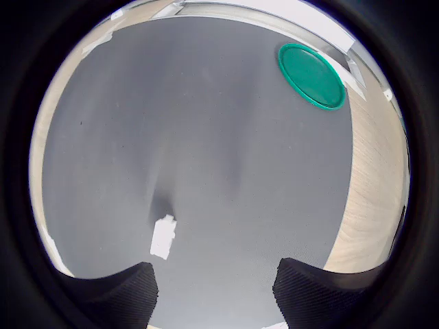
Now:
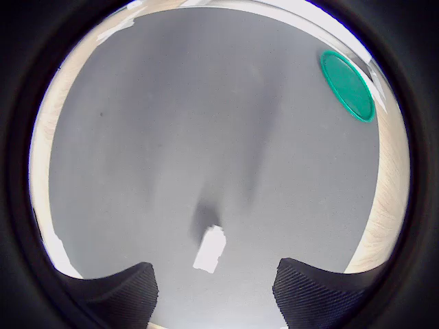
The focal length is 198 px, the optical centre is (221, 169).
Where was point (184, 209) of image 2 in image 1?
[144, 201]
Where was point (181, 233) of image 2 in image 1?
[143, 224]
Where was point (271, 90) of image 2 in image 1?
[221, 88]
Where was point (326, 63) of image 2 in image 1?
[284, 56]
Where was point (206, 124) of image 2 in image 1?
[160, 125]
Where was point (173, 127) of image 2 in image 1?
[134, 130]
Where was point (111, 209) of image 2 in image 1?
[88, 204]
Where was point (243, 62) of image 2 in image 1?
[196, 66]
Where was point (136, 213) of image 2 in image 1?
[107, 207]
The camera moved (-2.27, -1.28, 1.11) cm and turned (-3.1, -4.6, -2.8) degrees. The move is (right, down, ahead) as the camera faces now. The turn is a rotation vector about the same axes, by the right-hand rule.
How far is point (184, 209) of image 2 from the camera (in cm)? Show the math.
In image 1: (144, 201)
Lens distortion: too large to triangulate
Estimated depth ≈ 12.6 cm
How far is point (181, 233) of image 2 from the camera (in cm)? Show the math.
In image 1: (143, 224)
Lens distortion: too large to triangulate
Estimated depth ≈ 12.6 cm
